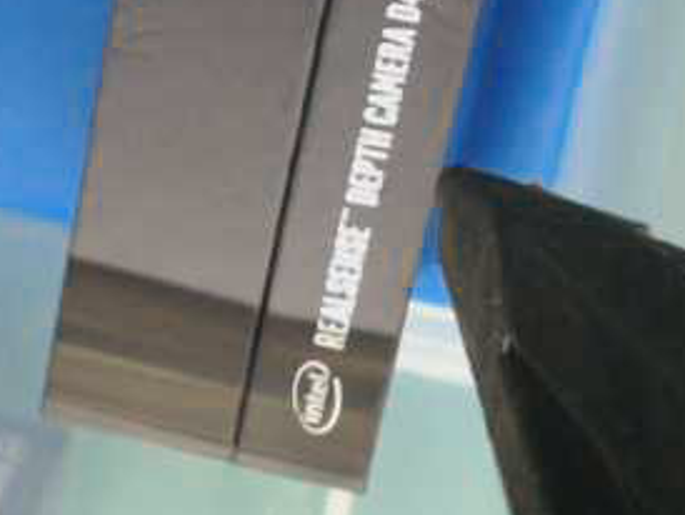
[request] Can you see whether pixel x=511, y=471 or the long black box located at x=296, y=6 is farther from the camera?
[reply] The long black box located at x=296, y=6
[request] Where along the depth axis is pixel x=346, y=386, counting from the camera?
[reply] 24.6 centimetres
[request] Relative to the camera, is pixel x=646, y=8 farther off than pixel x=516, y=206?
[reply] Yes
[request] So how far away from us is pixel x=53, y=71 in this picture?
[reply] 32.6 centimetres
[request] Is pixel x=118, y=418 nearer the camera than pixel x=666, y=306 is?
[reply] No
